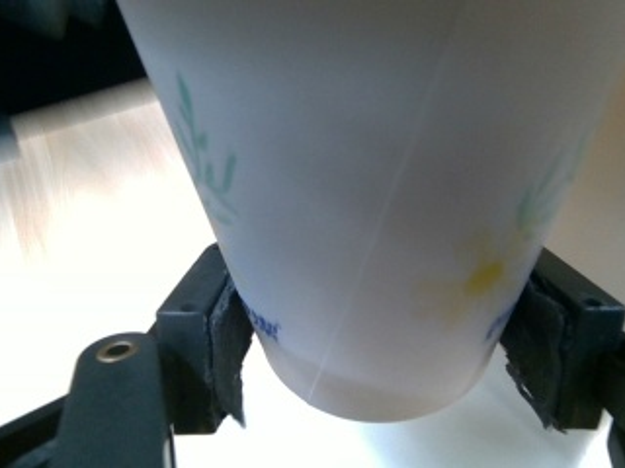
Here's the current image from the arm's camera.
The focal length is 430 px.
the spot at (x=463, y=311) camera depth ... 62mm.
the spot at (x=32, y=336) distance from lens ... 207mm.
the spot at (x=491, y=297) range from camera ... 63mm.
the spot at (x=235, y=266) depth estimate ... 68mm.
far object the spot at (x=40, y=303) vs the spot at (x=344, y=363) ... The spot at (x=40, y=303).
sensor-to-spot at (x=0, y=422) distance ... 177mm.
